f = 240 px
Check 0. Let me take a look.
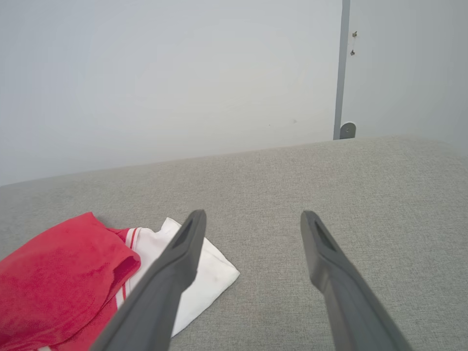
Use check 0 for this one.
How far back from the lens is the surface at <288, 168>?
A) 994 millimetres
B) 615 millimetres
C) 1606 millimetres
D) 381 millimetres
D) 381 millimetres
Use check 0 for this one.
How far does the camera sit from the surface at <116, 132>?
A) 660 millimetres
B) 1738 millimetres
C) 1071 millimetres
A) 660 millimetres
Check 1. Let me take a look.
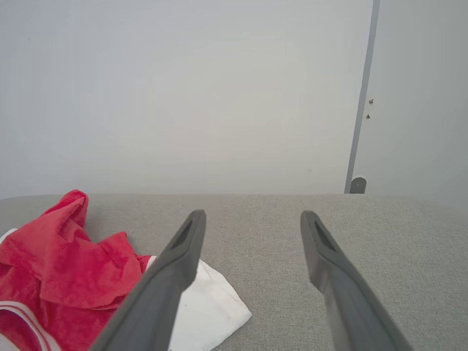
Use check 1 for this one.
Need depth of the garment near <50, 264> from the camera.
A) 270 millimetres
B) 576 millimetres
A) 270 millimetres
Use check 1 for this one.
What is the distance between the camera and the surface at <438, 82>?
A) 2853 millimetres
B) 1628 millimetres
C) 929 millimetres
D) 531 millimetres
D) 531 millimetres
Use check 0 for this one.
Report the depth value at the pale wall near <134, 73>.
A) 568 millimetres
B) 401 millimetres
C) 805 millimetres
A) 568 millimetres
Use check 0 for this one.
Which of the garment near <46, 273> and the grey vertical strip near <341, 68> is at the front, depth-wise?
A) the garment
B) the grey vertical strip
A) the garment
